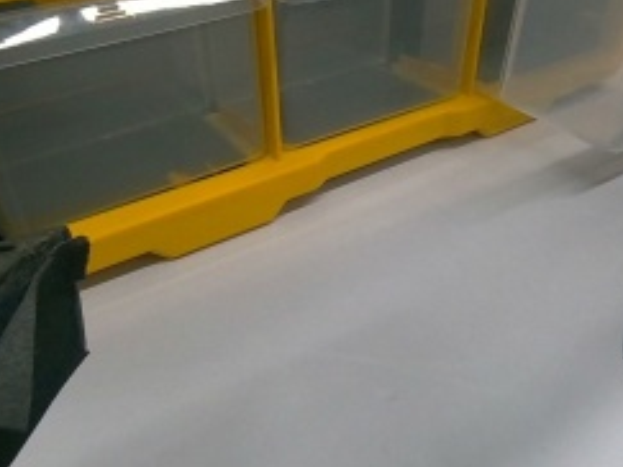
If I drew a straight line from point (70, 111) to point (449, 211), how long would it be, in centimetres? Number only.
16.8
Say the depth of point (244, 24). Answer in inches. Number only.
8.2
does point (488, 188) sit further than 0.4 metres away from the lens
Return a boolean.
False
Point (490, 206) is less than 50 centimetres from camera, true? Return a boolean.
True
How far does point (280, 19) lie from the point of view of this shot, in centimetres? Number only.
21.7
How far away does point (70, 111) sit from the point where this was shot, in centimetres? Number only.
19.0
